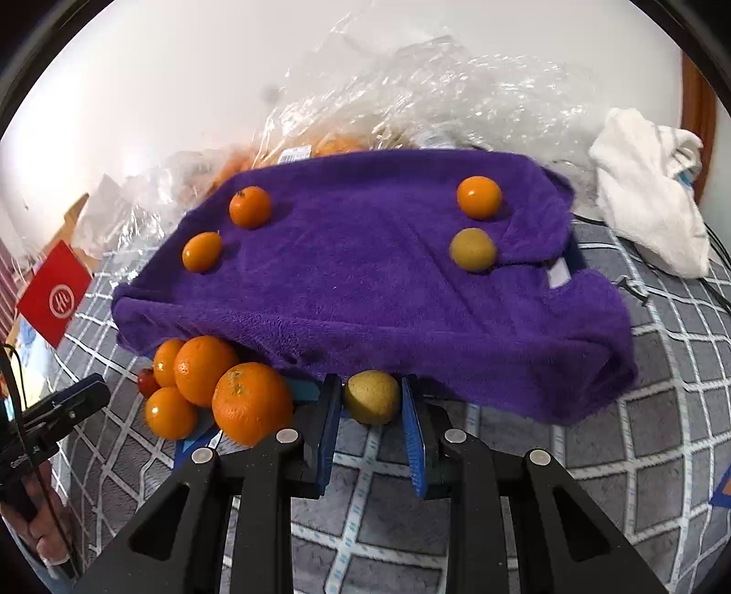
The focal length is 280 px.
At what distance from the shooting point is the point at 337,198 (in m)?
0.253

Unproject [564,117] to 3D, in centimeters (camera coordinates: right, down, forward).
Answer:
(23.1, -23.1, 21.3)

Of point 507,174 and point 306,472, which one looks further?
point 507,174

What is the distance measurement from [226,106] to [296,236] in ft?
1.182

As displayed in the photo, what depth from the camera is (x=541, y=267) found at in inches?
5.91

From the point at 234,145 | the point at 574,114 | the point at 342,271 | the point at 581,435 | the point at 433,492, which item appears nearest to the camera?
the point at 433,492

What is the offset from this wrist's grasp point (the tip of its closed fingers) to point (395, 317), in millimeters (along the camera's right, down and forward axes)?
(12, -33, 23)

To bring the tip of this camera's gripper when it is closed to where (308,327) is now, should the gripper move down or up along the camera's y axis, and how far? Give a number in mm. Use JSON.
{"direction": "up", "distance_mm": 30}

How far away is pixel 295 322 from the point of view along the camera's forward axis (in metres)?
0.119

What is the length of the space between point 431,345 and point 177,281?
23.0cm

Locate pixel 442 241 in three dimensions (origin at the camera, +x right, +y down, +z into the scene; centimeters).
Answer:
(4.9, -4.9, 18.7)

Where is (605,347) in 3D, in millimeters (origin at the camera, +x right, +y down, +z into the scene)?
(93, 15, 83)

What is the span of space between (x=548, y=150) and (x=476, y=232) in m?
0.224

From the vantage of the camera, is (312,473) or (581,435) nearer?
(312,473)

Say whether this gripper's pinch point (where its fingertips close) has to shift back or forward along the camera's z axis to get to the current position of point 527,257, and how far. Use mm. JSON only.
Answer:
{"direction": "forward", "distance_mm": 21}

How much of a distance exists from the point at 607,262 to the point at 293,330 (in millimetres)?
213

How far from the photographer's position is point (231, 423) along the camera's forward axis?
0.349 feet

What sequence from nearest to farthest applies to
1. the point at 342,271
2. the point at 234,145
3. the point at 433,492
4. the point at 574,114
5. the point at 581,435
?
the point at 433,492, the point at 581,435, the point at 342,271, the point at 574,114, the point at 234,145

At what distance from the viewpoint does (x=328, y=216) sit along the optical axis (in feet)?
0.766

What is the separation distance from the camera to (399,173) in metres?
0.241

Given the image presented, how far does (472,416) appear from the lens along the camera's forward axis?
11.5cm

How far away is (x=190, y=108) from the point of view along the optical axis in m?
0.335

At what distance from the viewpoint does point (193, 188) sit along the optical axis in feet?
0.990

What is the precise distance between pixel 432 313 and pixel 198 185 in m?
0.356

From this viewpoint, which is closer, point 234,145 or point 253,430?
point 253,430

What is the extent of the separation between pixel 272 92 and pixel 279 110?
3.3 cm

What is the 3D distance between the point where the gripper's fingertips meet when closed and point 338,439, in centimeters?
2.9
